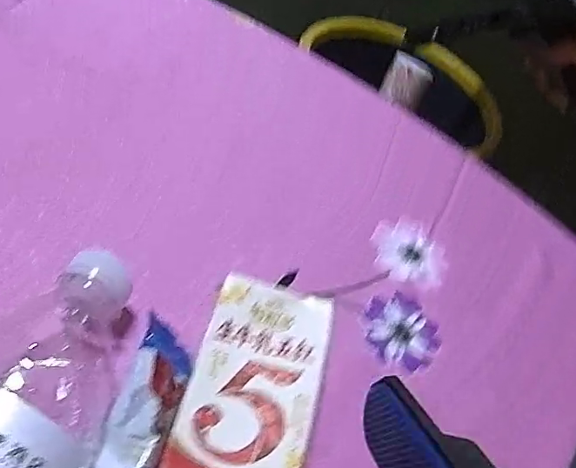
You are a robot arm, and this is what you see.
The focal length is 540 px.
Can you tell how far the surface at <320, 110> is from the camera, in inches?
15.4 inches from the camera.
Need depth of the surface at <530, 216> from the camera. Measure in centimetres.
About 38.2 centimetres from the camera.
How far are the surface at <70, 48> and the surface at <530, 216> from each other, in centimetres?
Around 37.3 centimetres.
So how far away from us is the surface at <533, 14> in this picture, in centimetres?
The depth is 38.8 centimetres.
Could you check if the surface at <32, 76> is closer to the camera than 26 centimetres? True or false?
False.
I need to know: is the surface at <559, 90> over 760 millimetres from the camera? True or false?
False.
